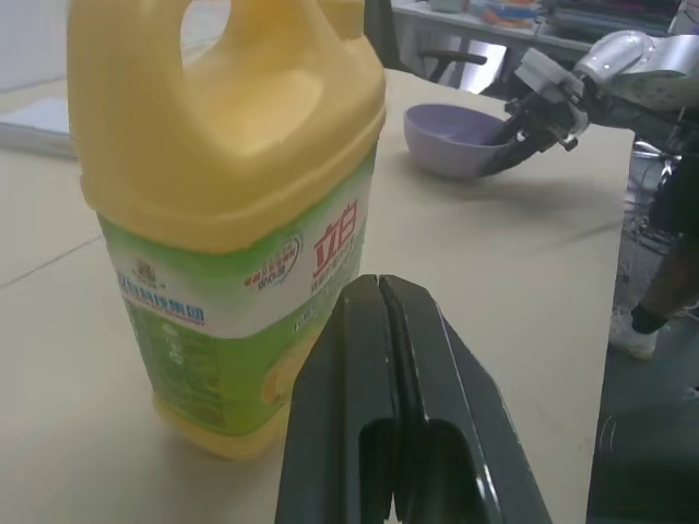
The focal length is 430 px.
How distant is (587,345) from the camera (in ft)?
0.947

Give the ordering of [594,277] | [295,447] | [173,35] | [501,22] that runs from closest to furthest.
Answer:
[295,447]
[173,35]
[594,277]
[501,22]

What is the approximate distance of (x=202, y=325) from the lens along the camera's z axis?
0.459 ft

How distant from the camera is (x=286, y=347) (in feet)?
0.552

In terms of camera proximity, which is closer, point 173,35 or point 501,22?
point 173,35

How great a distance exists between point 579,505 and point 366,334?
19.8cm

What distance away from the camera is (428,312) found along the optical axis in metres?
0.074

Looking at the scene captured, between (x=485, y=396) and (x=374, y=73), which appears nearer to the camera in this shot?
(x=485, y=396)

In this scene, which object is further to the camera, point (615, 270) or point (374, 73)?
point (615, 270)

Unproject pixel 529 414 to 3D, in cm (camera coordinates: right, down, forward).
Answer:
(10.2, 8.6, 24.1)

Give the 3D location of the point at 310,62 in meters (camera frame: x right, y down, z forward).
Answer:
(-0.011, -0.060, 0.128)

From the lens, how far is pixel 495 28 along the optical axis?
1.217m

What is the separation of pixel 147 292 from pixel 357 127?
8.6 cm

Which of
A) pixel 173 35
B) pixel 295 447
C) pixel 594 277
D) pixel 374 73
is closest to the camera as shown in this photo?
pixel 295 447

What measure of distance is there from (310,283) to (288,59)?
77mm

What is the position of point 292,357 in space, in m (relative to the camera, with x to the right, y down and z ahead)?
(-0.023, 0.038, 0.175)

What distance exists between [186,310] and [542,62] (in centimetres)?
40.8

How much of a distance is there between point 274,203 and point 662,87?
0.443m

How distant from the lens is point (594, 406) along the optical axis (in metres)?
0.248

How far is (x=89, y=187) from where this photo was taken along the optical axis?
11.6 centimetres

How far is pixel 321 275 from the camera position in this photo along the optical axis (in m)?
0.168

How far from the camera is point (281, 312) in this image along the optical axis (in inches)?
6.07

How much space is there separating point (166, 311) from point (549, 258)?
0.328m
